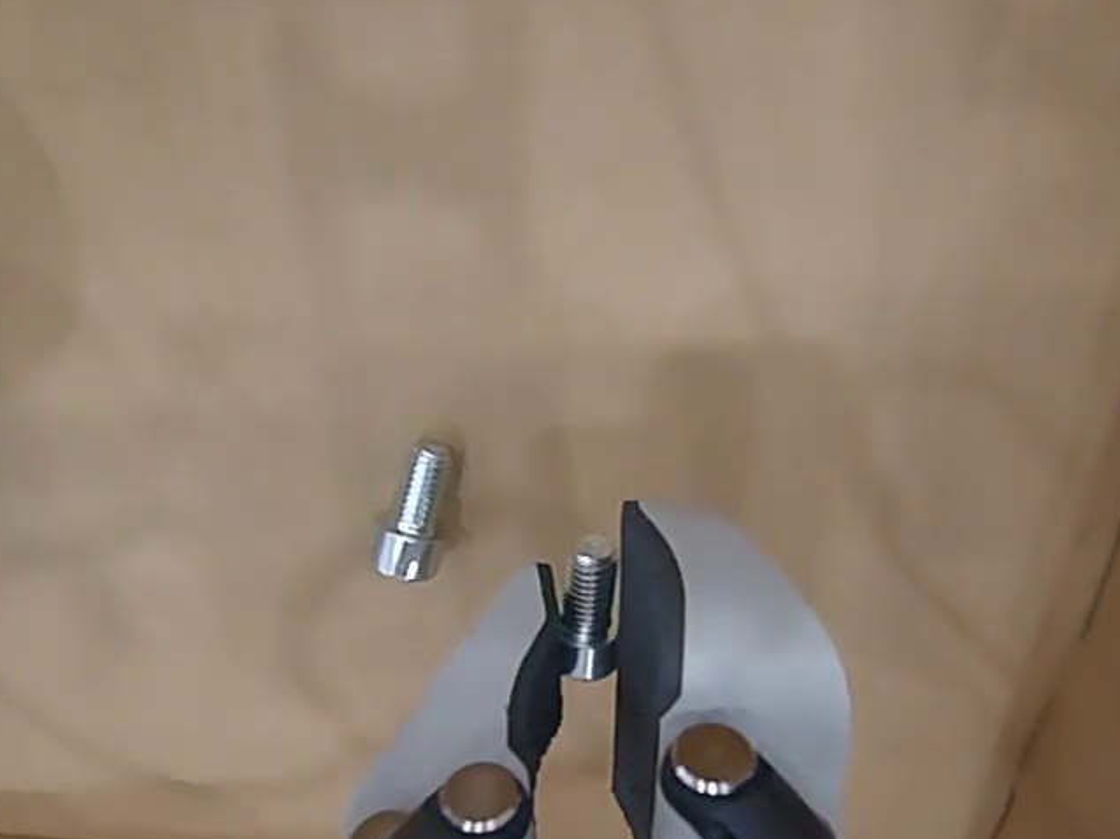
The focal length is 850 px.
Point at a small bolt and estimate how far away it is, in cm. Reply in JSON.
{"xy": [590, 581], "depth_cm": 12.1}
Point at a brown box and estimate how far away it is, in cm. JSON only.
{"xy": [755, 125], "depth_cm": 11.9}
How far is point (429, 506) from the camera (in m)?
0.143
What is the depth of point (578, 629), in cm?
12.3
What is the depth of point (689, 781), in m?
0.087
